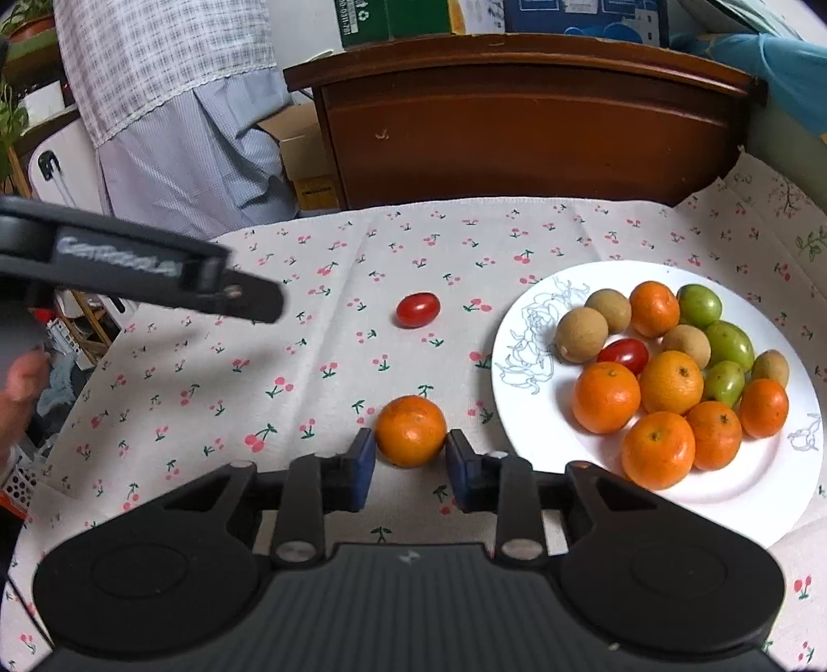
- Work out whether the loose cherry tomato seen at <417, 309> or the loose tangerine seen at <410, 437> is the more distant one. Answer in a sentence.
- In this photo, of the loose cherry tomato seen at <417, 309> and the loose tangerine seen at <410, 437>, the more distant one is the loose cherry tomato.
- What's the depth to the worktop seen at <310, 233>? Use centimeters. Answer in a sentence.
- The z-distance from the camera to the worktop seen at <310, 233> is 35.0cm.
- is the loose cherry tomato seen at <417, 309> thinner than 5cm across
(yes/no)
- yes
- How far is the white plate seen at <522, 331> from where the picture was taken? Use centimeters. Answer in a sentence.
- The white plate seen at <522, 331> is at a depth of 20.4cm.
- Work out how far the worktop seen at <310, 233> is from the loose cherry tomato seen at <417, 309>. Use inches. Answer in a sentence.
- From the worktop seen at <310, 233> to the loose cherry tomato seen at <417, 309> it is 7.0in.
